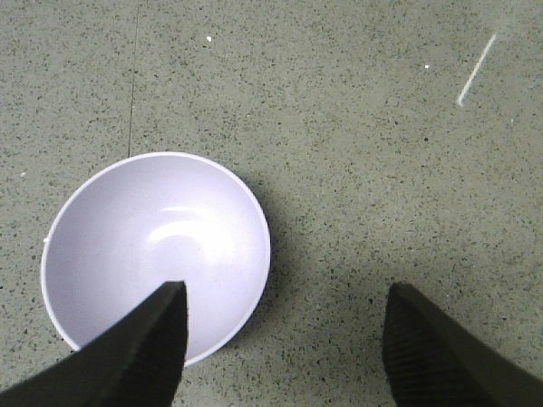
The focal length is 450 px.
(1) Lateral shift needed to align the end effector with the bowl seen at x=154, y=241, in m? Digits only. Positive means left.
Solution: +0.092
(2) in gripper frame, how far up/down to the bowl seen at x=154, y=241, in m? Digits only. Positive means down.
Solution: +0.067
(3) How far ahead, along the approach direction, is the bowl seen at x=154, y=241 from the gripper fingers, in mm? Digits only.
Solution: 183
